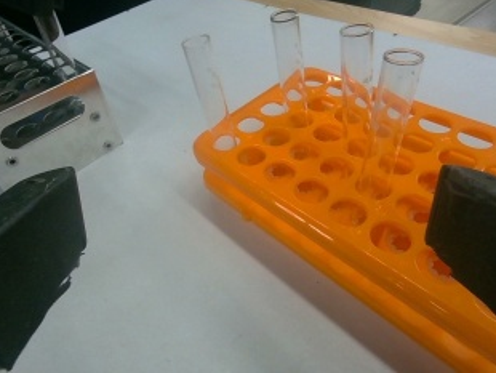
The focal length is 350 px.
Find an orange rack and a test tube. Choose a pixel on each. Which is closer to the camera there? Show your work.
Orange rack: at (284, 176), depth ≈ 20.1 cm
Test tube: at (404, 60), depth ≈ 13.6 cm
Depths: 13.6 < 20.1
Closer: test tube
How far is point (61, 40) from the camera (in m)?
0.262
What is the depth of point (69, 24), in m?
0.621
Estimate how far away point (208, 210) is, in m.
0.247
